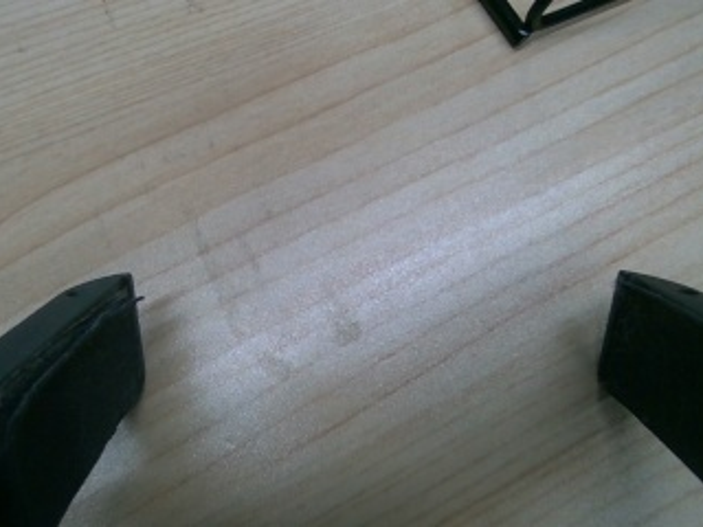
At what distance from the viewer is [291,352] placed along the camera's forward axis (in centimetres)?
10.0

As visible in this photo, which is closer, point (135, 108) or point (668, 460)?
point (668, 460)

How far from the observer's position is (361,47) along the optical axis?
0.123 metres

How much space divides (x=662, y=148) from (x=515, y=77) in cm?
3.9

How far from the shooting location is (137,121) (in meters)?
0.114

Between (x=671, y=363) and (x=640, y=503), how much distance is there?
0.037m

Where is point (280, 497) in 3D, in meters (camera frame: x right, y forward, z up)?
(-0.014, 0.092, -0.045)

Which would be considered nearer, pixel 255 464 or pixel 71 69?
pixel 255 464

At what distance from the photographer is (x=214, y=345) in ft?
0.326

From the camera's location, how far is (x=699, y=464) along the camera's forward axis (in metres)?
0.072

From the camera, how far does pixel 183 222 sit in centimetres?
10.7

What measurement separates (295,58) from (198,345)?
2.98 inches

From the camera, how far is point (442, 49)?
12.4 centimetres

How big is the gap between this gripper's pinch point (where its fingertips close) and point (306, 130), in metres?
0.042

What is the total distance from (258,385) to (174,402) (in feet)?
0.057

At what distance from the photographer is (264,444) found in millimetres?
94

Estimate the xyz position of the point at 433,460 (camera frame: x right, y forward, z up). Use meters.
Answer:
(0.016, 0.095, -0.039)

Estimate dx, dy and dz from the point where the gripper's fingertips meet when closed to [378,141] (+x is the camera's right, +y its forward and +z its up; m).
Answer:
(0.004, 0.002, 0.037)

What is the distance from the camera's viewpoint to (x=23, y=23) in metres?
0.121

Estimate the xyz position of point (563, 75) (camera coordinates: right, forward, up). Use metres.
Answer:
(0.053, 0.124, 0.047)

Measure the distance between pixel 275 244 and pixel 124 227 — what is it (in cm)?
3.5

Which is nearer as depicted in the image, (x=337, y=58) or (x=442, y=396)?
(x=442, y=396)

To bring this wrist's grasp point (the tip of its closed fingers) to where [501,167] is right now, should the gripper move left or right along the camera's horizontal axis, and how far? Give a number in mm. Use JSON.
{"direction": "right", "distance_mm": 33}

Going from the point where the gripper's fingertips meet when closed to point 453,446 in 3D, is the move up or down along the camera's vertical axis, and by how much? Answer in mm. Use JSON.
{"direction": "down", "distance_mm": 29}

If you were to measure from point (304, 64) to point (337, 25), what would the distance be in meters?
0.015
